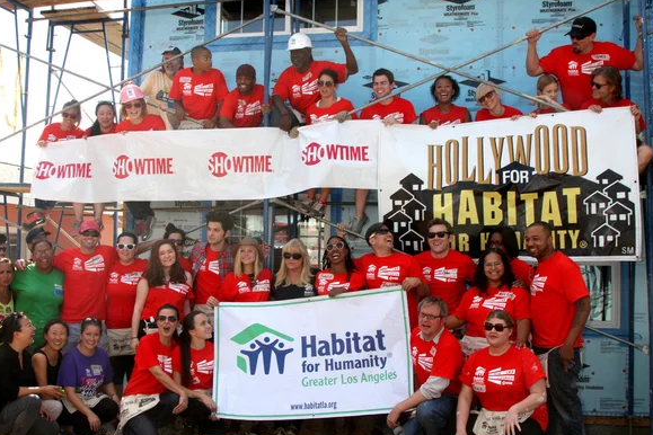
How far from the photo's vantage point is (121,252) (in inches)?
238

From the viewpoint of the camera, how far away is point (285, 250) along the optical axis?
18.6ft

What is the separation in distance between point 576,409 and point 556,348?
0.50 m

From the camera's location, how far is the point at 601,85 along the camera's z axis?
5621 millimetres

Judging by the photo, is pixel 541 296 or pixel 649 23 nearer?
pixel 541 296

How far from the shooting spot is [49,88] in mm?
9295

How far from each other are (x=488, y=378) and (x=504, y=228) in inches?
59.6

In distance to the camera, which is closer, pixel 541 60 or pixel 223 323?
pixel 223 323

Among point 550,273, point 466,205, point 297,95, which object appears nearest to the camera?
point 550,273

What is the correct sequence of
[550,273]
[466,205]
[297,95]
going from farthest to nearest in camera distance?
[297,95]
[466,205]
[550,273]

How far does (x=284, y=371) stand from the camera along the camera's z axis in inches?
212

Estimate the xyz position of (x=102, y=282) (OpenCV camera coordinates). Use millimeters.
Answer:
(-2194, 634, 6132)

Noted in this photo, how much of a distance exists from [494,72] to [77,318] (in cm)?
536

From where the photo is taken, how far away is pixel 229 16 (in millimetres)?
8370

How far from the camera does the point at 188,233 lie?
7937mm

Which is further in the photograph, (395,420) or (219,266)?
(219,266)

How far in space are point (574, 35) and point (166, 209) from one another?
5.19 meters

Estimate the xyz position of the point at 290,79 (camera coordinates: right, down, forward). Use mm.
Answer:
(-404, -1547, 7029)

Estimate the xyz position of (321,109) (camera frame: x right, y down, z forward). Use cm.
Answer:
(-5, -112, 655)

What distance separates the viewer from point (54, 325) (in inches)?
217

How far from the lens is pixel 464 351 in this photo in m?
5.15

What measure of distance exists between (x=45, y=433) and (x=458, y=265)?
3782 mm

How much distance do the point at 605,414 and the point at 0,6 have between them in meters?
9.49
